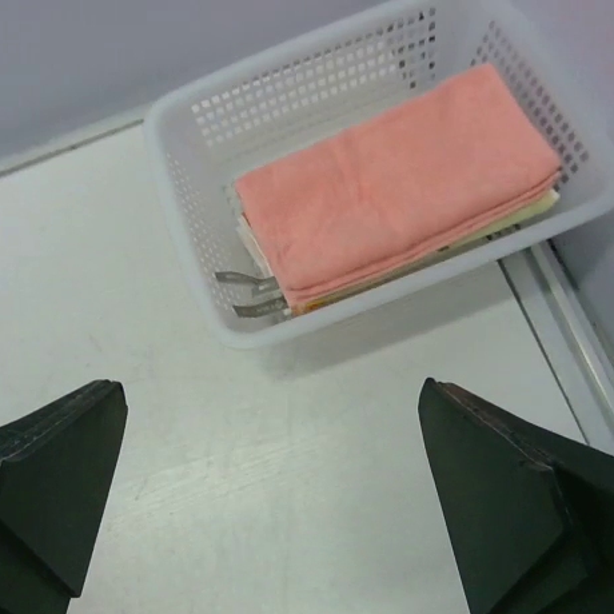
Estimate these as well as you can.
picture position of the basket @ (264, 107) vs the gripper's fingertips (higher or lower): higher
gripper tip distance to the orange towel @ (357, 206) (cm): 32.6
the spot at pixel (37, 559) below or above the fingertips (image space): below
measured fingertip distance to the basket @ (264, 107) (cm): 43.6
